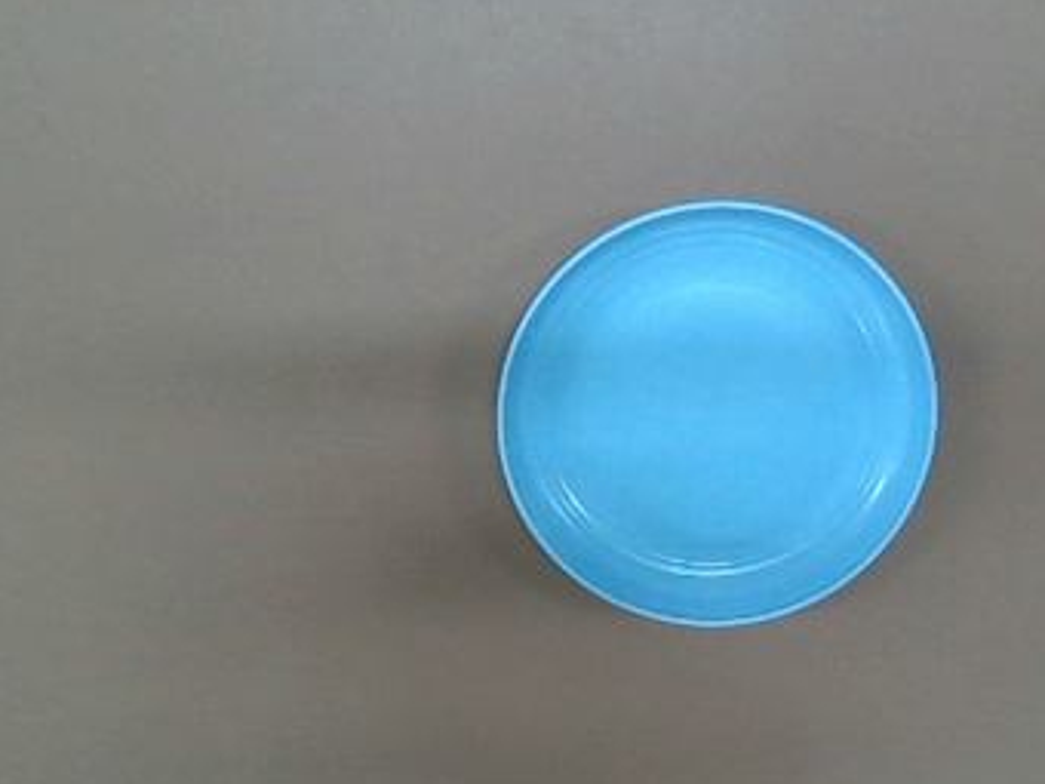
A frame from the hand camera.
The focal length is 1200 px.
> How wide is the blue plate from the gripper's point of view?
about 19.8 cm
